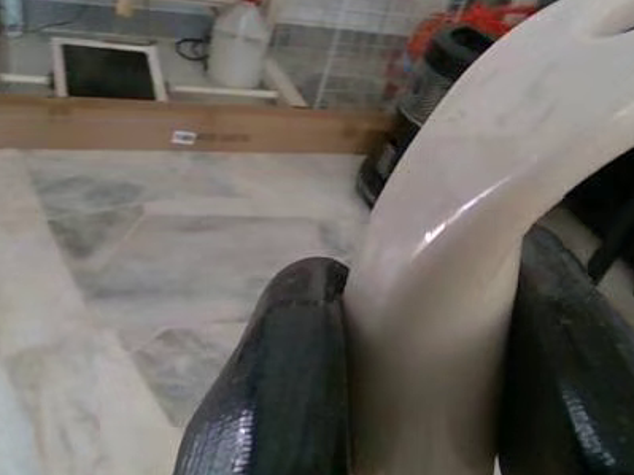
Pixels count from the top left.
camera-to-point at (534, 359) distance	0.064 meters.
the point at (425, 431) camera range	0.076 meters.
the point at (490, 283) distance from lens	0.069 meters.
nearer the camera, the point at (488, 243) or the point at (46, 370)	The point at (488, 243).
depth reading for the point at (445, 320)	0.068 meters.
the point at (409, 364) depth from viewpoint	0.072 meters.
